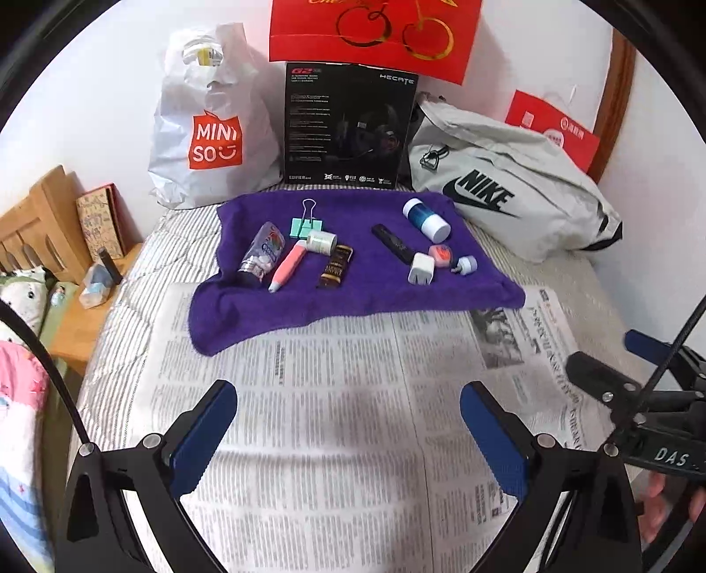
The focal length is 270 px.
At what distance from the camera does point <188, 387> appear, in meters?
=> 0.218 meters
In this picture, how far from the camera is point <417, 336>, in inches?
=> 11.1 inches
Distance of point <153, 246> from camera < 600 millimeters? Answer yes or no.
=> Yes
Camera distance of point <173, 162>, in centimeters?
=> 32.0 centimeters
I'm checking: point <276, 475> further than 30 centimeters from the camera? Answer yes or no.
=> No
